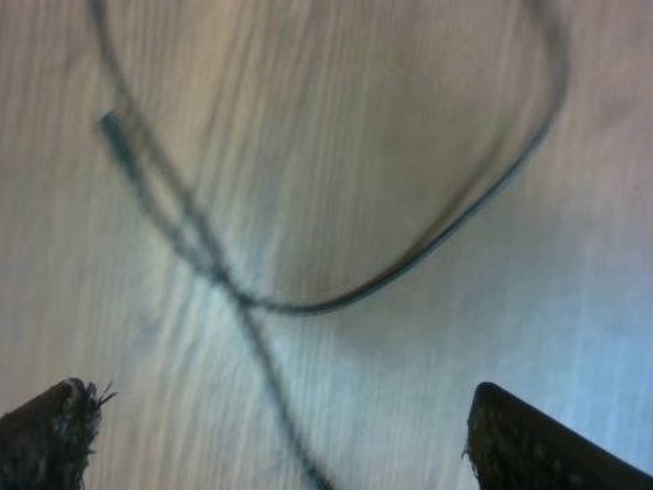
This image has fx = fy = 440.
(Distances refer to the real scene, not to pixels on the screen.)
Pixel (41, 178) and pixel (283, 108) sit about 140 mm from each other.
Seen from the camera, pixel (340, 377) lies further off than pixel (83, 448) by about 145 mm.
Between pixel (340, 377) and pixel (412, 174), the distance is 111 mm.
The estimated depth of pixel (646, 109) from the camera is 226 mm.
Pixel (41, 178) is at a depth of 231 mm.
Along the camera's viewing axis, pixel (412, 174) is 228 mm out.
